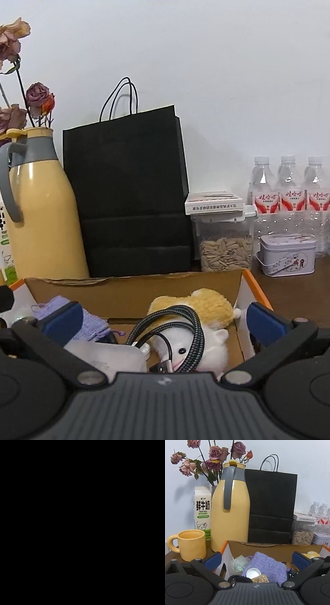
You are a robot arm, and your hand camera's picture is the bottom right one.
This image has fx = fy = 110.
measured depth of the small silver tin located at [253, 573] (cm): 20.1
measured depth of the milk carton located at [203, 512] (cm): 43.6
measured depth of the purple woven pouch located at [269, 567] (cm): 22.9
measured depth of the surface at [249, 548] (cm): 31.0
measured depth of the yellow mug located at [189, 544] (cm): 28.5
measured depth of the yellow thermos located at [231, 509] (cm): 32.9
